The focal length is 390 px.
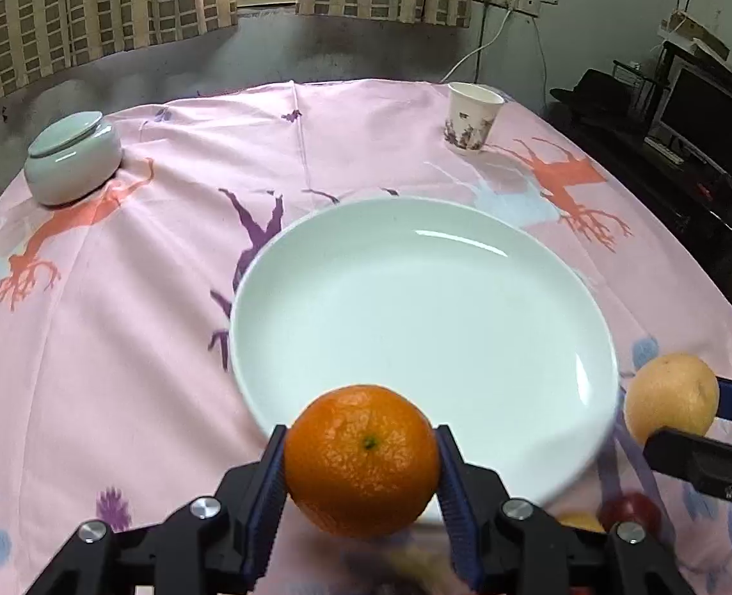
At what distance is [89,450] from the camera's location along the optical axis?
0.187 m

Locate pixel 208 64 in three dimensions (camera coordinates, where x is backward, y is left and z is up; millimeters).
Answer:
(-893, 429, 659)

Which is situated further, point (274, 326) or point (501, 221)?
point (501, 221)

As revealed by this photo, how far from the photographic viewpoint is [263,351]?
0.228 metres

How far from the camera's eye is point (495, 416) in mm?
224

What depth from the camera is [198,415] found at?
21.1 centimetres

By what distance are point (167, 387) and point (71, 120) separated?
0.394m

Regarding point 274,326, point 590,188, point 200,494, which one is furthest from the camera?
point 590,188

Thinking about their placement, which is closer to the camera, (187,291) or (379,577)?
(379,577)

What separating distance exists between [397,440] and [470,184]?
377 mm

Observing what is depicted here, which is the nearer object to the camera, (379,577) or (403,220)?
(379,577)

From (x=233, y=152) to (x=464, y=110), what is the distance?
28.1 cm

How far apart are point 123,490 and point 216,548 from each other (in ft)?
0.549

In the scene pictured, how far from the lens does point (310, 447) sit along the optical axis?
0.310 ft

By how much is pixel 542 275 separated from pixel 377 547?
23.6 cm

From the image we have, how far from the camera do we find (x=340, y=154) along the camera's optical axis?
0.446 metres

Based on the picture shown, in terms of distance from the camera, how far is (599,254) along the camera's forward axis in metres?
0.353

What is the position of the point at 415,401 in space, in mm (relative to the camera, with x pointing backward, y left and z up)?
(-229, -30, -62)

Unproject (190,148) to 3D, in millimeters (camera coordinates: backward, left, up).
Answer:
(-443, 222, 195)

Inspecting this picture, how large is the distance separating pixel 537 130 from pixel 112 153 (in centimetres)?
60.9

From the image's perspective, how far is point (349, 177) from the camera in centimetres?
41.1

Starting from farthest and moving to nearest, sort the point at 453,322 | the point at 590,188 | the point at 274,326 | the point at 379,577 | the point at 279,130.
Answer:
the point at 279,130
the point at 590,188
the point at 453,322
the point at 274,326
the point at 379,577

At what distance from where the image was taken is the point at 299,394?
0.222 metres
